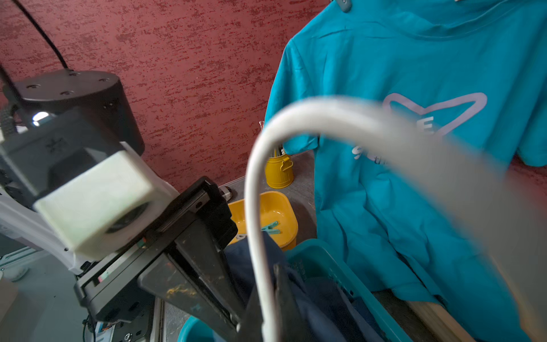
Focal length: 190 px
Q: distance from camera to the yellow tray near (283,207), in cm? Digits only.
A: 51.0
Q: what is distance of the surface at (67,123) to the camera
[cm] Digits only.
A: 7.3
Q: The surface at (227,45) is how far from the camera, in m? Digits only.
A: 0.549
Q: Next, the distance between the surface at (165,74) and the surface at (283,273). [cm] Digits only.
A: 59.8
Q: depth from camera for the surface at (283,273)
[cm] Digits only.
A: 8.6
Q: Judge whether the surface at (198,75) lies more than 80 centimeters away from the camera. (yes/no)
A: no
